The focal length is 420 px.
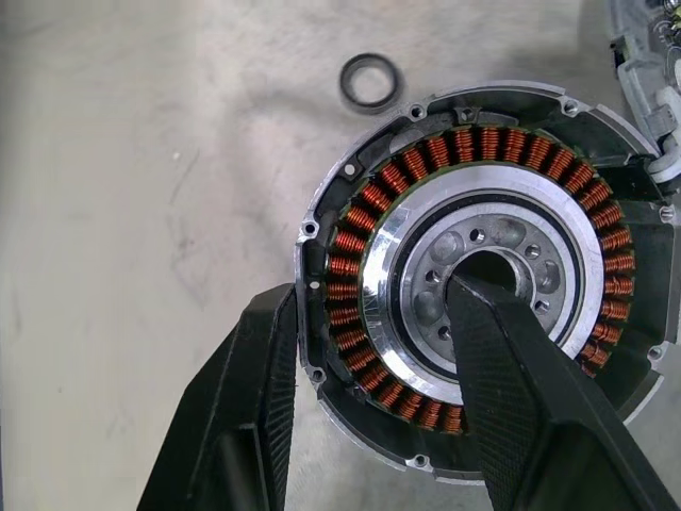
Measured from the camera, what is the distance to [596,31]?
5.35 inches

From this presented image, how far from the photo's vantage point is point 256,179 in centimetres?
14.0

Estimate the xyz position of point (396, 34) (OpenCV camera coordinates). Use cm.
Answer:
(2.0, -7.6, 14.3)

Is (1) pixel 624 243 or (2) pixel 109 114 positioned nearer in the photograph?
(1) pixel 624 243

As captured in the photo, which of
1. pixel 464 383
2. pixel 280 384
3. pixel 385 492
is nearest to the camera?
pixel 280 384

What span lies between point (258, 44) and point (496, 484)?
0.474 ft

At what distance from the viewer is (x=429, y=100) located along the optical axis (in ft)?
0.343

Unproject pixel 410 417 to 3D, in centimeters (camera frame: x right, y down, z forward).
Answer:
(1.9, 4.3, 11.2)

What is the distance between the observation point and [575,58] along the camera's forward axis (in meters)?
0.135

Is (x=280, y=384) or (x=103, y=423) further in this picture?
(x=103, y=423)

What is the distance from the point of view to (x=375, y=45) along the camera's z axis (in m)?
0.143

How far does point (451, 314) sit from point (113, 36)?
14.6 centimetres

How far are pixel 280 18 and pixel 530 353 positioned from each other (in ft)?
0.444

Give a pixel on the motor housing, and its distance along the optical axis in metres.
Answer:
(480, 266), 0.107 metres

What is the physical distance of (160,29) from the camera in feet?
0.476

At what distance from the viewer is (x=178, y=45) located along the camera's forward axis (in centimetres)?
14.5

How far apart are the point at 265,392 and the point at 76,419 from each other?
108 mm

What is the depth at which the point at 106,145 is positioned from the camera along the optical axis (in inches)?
5.58
